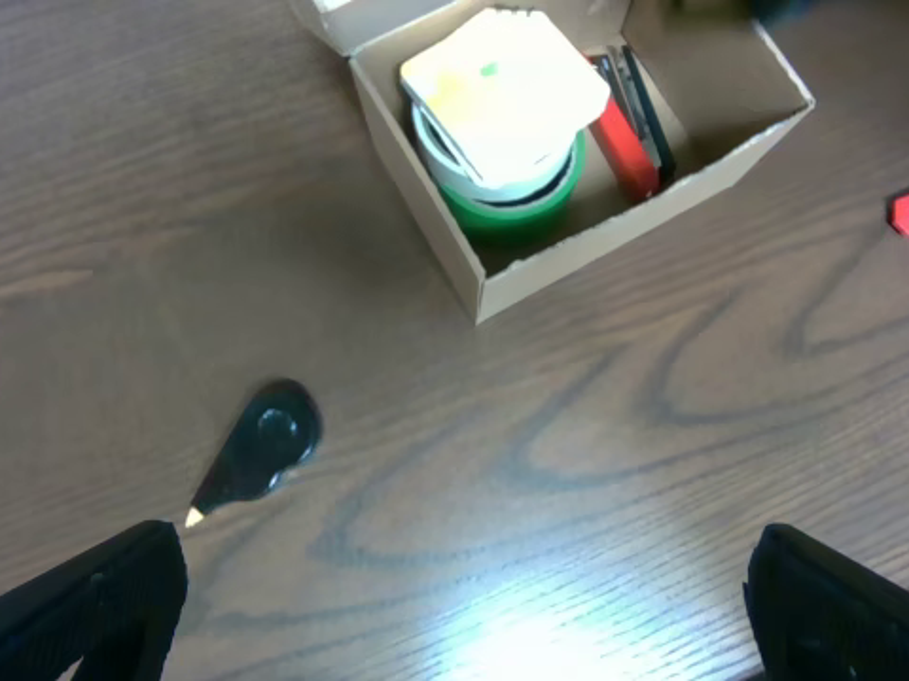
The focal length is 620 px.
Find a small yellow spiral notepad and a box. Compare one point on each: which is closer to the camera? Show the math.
Small yellow spiral notepad: at (508, 91), depth: about 30.5 cm
Box: at (731, 97), depth: about 34.7 cm
Comparison: 30.5 < 34.7
Closer to the camera: small yellow spiral notepad
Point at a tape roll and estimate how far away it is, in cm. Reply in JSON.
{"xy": [449, 176], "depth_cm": 31.4}
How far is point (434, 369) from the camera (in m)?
0.374
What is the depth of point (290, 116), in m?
0.407
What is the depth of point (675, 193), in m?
0.310
